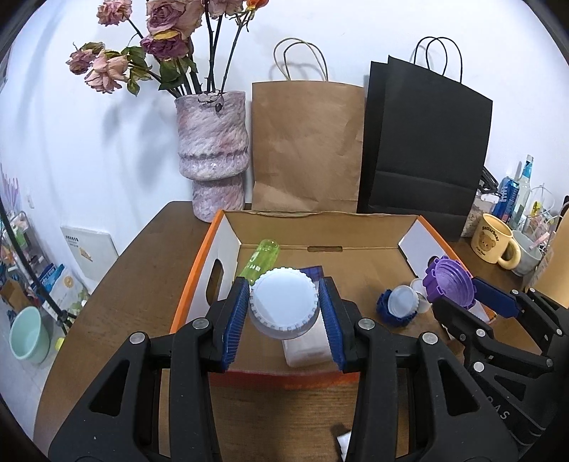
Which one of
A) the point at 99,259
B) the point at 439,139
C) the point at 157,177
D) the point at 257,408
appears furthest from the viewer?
the point at 99,259

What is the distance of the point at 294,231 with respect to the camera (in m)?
0.330

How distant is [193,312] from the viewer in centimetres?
17.3

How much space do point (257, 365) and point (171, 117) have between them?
1.601 ft

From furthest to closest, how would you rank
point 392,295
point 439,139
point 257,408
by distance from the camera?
point 439,139 → point 392,295 → point 257,408

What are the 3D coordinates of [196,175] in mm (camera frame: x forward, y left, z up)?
(332, 141, 81)

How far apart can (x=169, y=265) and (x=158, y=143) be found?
30.8 centimetres

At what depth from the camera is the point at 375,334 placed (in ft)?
0.227

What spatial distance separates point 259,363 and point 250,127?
15.04 inches

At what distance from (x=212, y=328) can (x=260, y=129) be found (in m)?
0.363

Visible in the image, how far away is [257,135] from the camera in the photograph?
0.375m

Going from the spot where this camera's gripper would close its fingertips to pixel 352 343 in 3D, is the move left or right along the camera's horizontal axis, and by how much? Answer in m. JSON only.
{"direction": "right", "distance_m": 0.026}

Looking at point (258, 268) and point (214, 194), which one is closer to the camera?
point (258, 268)

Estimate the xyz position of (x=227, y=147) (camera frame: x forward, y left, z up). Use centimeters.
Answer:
(32.5, 8.7, 12.3)

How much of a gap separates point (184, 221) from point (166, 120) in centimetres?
23.8

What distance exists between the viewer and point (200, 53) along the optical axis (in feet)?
1.039

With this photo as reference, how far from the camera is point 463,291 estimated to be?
0.129 metres

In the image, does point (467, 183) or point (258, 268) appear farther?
point (467, 183)

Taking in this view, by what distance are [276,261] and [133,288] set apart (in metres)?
0.220

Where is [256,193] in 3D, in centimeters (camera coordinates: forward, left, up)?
(42.1, 5.2, 6.2)

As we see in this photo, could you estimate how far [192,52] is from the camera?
21.0 cm

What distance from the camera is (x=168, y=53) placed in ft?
0.605

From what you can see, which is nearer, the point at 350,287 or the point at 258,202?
the point at 350,287

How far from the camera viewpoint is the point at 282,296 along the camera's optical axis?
109mm

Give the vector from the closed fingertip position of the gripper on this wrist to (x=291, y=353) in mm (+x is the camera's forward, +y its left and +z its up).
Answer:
(40, -7, -79)

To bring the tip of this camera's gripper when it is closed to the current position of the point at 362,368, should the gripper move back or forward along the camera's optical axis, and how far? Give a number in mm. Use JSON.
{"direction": "back", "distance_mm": 66}

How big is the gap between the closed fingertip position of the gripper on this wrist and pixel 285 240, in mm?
208
